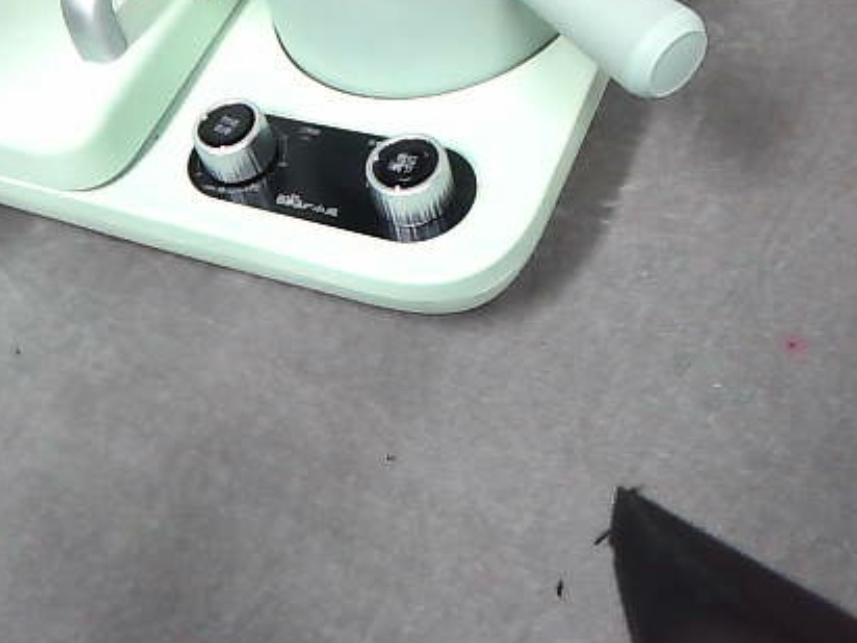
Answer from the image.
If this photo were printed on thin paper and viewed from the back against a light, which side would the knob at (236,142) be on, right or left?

Right

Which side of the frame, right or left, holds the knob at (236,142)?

Left

